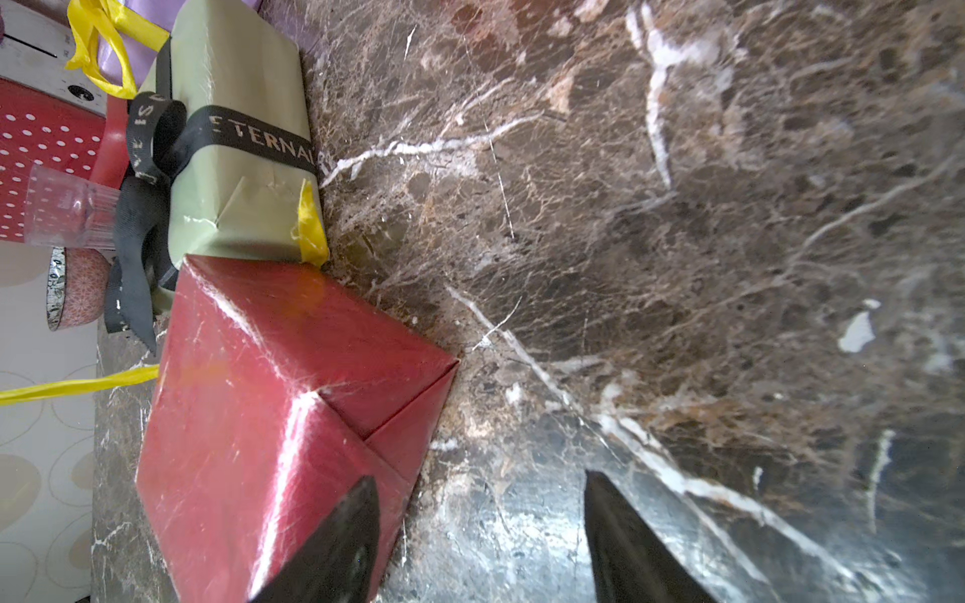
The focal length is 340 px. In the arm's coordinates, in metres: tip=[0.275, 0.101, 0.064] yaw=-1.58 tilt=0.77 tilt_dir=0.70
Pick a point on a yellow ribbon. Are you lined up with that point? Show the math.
Yellow ribbon: pixel (102, 23)
Going straight down, the gripper lands at: (553, 439)
Offset right in the image ~ -0.329 m
Offset up in the image ~ 0.264 m
Image right, in the arm's axes = (cos(yaw), sin(yaw)) = (cos(-1.58), sin(-1.58)) = (-0.009, -1.000)
Image up, in the arm's axes = (-sin(yaw), cos(yaw)) = (1.000, -0.009)
Move = offset right * image right + offset up * image up = -0.329 * (-0.009, -1.000) + 0.264 * (1.000, -0.009) = (0.267, 0.327) m
Goal = tip + move = (0.275, 0.101) + (0.267, 0.327) = (0.542, 0.428) m
Length of the move = sqrt(0.267**2 + 0.327**2) = 0.422 m
Lined up (within 0.02 m)? 0.422 >= 0.02, so no
